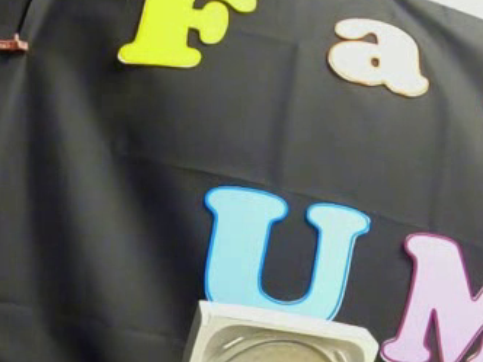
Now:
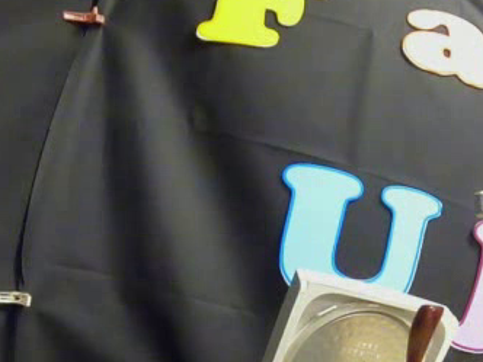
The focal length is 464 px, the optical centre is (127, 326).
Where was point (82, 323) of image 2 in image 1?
[11, 357]
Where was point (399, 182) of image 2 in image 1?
[325, 199]
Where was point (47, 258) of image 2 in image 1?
out of view
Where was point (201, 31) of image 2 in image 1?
[123, 53]
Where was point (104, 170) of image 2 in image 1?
[26, 201]
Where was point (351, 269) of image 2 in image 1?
[277, 291]
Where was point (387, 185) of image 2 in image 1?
[313, 203]
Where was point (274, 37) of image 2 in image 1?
[196, 56]
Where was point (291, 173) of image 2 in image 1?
[214, 197]
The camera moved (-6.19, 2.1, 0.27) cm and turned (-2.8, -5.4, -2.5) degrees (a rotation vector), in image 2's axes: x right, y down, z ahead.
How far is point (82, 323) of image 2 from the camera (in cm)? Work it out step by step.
In image 1: (11, 357)
Lens distortion: too large to triangulate
Depth ≈ 100.9 cm
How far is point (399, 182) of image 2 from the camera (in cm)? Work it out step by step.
In image 1: (325, 199)
Lens distortion: too large to triangulate
Depth ≈ 79.1 cm
